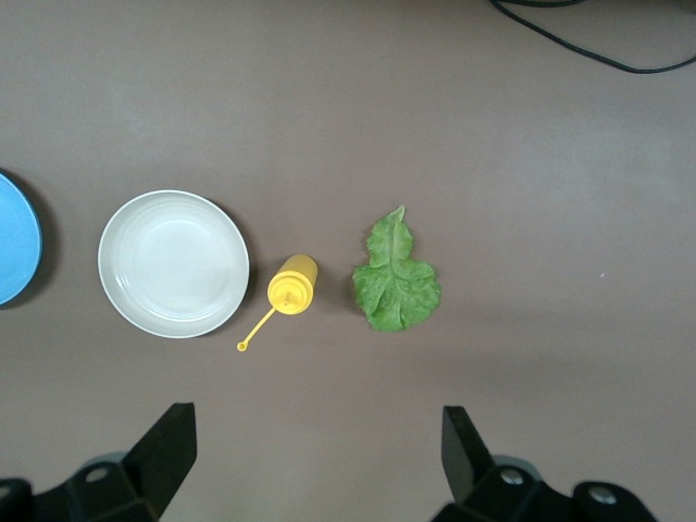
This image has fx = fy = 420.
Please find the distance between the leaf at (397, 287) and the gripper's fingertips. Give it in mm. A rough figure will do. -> Roughly 417 millimeters.
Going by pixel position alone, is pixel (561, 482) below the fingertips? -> Yes.
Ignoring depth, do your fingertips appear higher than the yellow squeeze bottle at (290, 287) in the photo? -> No.
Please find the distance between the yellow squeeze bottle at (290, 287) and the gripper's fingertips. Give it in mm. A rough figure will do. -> Roughly 276 millimeters.
